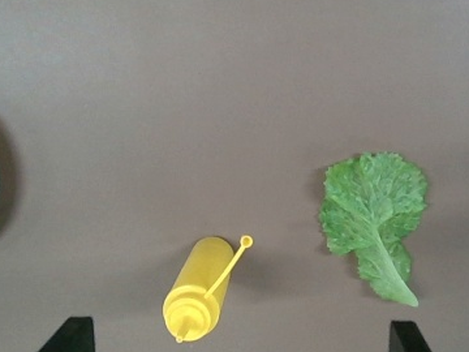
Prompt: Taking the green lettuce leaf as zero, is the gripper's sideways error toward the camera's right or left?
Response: left

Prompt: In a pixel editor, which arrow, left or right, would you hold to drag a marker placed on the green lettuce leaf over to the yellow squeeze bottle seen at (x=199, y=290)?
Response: left

